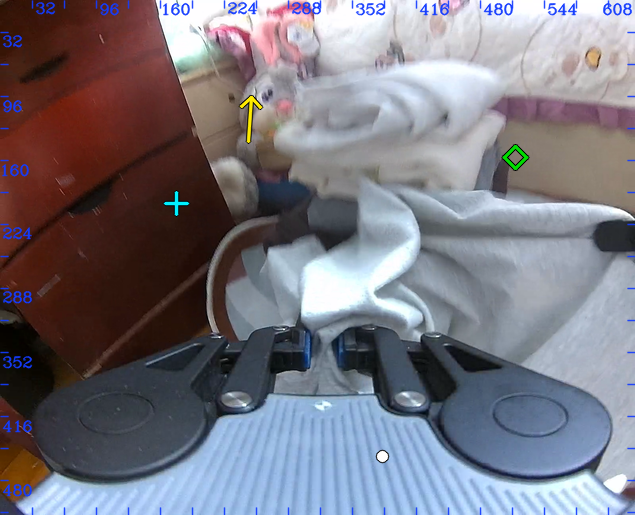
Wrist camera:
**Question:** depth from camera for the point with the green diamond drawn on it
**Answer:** 47.3 centimeters

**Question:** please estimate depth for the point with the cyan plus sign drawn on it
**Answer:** 36.6 centimeters

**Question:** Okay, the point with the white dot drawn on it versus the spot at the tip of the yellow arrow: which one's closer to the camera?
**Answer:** The point with the white dot drawn on it

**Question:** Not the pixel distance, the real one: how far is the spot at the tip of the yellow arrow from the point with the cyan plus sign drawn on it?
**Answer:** 32.2 centimeters

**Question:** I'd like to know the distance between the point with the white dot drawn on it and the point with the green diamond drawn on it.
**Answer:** 60.5 centimeters

